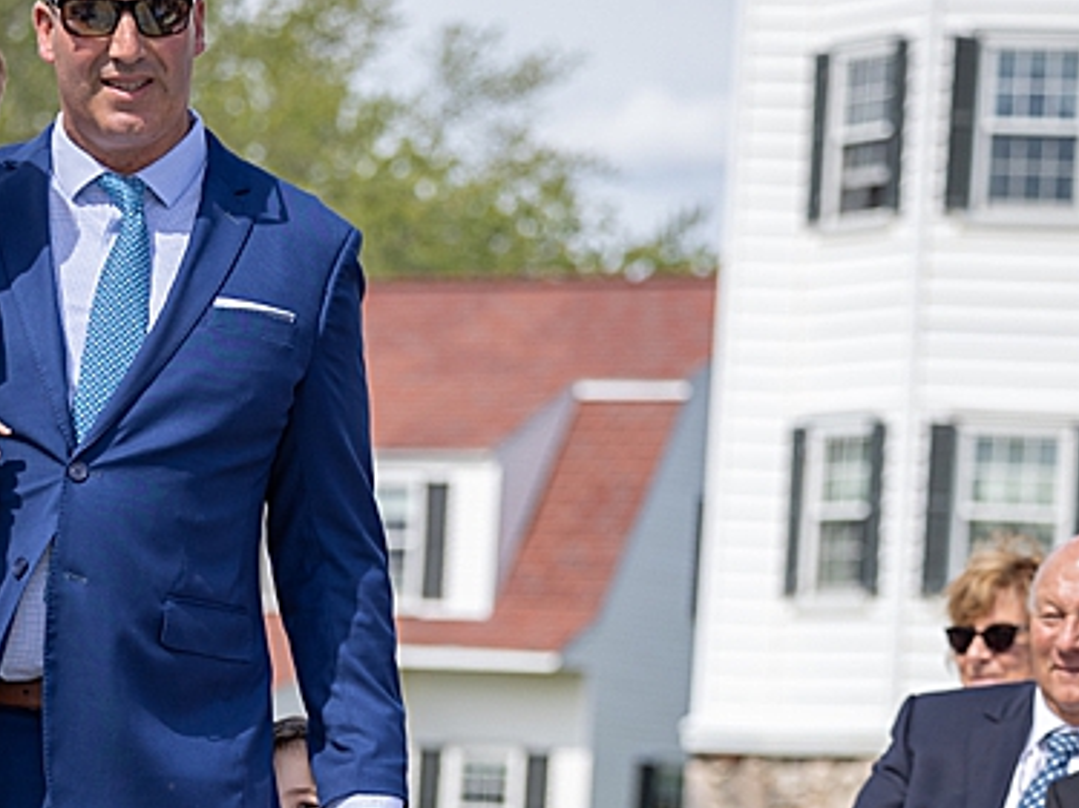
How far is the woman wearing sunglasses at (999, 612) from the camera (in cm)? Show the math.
Opposite edges: (998, 543), (986, 686)
Actual size ~ 32.0 cm
Size in pixels = sqrt((998 - 986)**2 + (686 - 543)**2) = 144 px
Focal length ~ 2940 px
Depth = focal length * actual size / size in pixels = 2940 * 32.0 / 144 = 653.3 cm
